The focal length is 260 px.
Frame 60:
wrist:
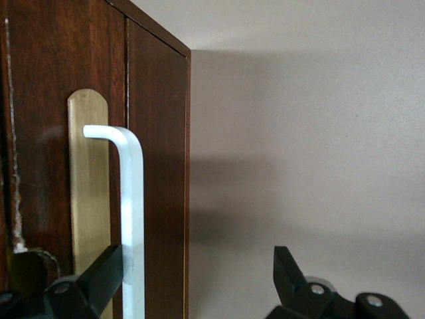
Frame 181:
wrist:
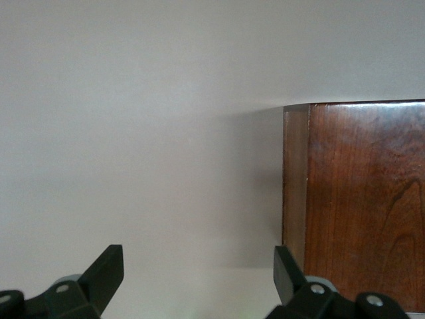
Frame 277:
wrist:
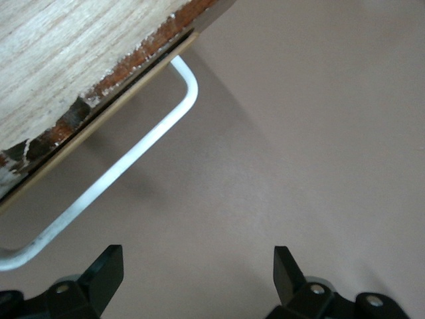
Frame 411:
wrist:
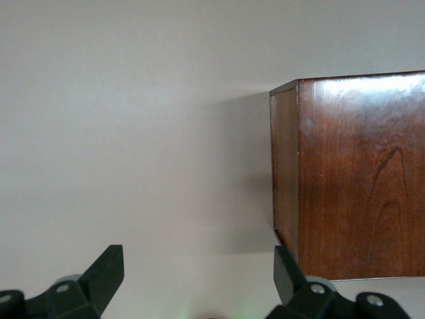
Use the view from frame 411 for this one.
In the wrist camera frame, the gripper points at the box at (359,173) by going up.
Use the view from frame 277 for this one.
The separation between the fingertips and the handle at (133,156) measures 78 millimeters.
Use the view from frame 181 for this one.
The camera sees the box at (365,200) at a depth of 391 millimeters.
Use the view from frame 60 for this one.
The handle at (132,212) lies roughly 55 millimeters from the fingertips.
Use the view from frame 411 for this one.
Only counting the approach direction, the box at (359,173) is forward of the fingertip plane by 250 millimeters.
